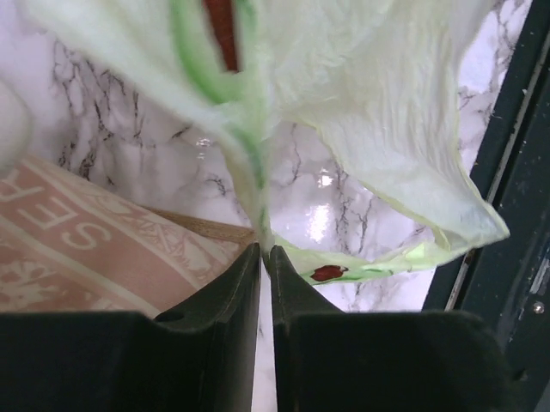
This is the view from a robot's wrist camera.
The camera depth at the bag @ <378, 111> is 257 millimetres.
To line up with the bag @ <378, 111>, the gripper must shift right.
